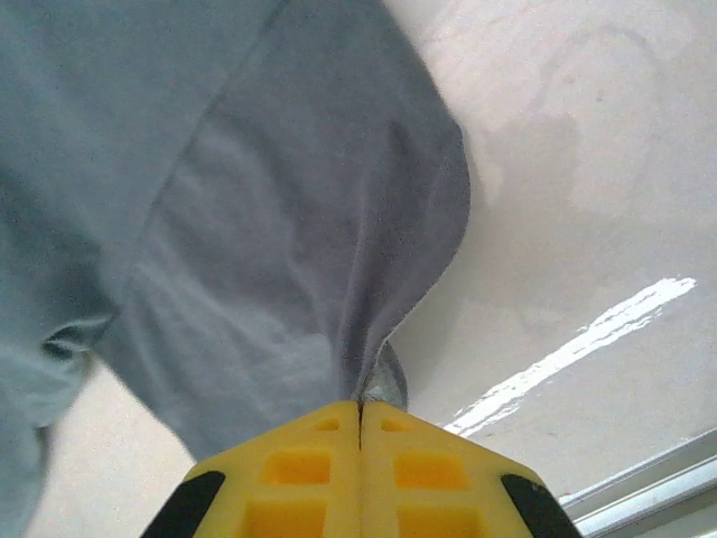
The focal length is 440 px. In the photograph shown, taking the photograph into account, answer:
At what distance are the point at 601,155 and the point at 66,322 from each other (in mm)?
242

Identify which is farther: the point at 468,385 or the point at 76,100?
the point at 76,100

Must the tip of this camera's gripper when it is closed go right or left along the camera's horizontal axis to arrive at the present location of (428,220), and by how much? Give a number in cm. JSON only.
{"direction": "right", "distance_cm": 2.4}

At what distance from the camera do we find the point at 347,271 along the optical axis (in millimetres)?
173

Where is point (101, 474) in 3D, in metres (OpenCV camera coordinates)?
(-0.157, 0.127, 0.269)

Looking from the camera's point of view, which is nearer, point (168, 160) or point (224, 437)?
point (168, 160)

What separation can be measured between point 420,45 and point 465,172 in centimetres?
4.6

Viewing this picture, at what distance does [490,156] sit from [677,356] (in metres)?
0.091

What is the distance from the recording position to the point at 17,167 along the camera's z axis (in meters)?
0.225

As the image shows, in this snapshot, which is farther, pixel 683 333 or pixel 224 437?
pixel 224 437

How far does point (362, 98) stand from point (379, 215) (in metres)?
0.044

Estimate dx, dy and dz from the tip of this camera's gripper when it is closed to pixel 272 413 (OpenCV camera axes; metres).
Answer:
(-0.040, 0.034, 0.112)

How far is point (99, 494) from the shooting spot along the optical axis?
0.901 feet

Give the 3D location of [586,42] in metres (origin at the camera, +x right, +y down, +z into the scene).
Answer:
(0.070, -0.069, 0.133)

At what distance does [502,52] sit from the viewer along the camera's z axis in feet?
0.463

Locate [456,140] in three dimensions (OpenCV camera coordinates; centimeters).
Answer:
(3.4, -4.4, 15.1)

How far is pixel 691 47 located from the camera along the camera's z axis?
12.5cm

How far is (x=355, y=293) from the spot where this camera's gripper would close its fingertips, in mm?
66

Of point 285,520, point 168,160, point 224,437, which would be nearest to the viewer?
point 285,520

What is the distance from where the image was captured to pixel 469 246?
0.159 meters

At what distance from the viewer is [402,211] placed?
15.6 centimetres

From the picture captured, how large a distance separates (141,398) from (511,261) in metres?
0.195

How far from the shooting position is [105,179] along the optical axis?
0.686 ft

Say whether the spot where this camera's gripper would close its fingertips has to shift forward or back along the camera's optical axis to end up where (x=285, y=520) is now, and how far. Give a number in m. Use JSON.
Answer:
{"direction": "back", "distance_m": 0.033}

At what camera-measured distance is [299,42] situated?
162 mm

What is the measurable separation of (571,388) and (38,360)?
254mm

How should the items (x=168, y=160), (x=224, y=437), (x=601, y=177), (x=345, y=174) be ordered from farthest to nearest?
(x=224, y=437), (x=168, y=160), (x=345, y=174), (x=601, y=177)
